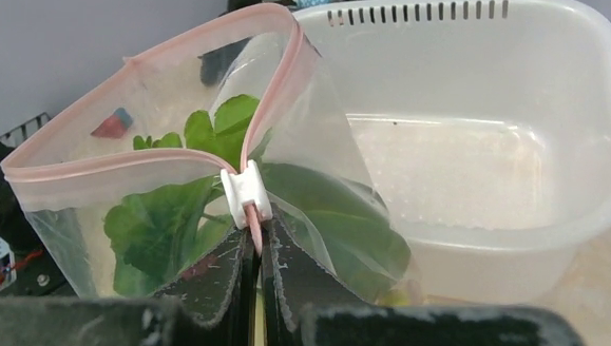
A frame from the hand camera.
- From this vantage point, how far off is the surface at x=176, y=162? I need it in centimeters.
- That's 13.4 cm.
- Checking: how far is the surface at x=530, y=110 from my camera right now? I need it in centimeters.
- Its depth is about 50.0 cm.
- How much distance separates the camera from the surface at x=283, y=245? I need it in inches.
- I'd estimate 4.1 in.
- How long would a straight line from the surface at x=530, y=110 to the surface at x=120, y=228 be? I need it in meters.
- That's roughly 0.472 m.
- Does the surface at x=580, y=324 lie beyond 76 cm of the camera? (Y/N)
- N
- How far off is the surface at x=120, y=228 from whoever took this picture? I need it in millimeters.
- Its depth is about 147 mm.
